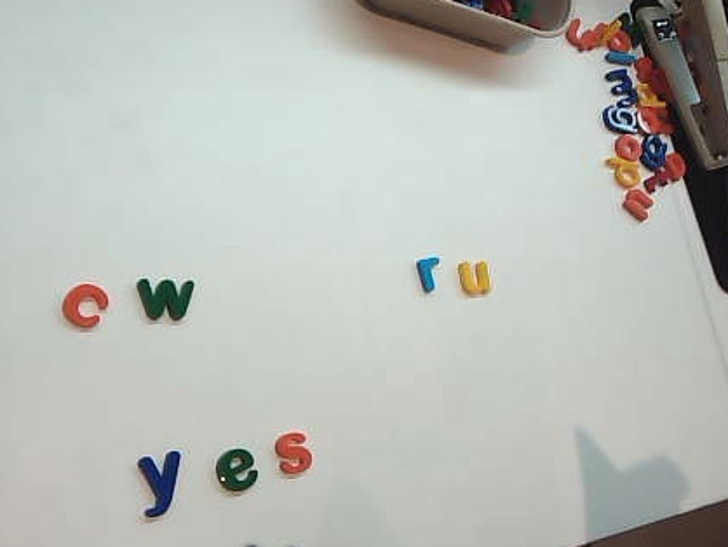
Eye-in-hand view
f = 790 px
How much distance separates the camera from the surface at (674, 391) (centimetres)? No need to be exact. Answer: Looks like 64 centimetres.
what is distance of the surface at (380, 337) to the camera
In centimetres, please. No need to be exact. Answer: 53 centimetres or so.
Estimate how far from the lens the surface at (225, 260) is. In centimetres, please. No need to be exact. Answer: That's 49 centimetres.
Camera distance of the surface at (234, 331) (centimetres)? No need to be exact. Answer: It's roughly 48 centimetres from the lens.
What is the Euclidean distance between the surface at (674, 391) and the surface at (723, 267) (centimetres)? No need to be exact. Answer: About 14 centimetres apart.
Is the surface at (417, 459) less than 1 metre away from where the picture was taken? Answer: yes
